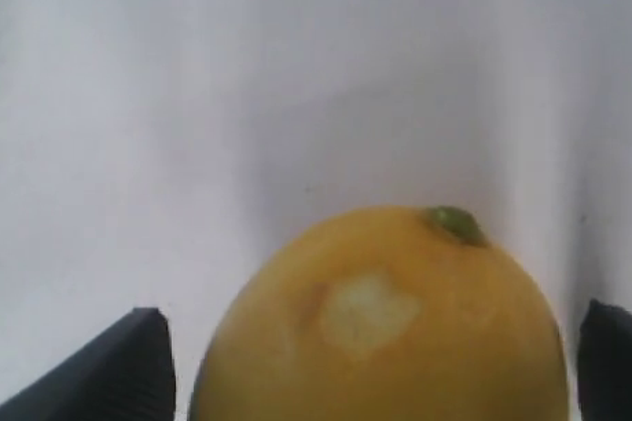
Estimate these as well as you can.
Prompt: Does the lemon at pixel [377, 384] lie closer than 5 centimeters to the tips of the claw? Reply YES or NO.
Response: YES.

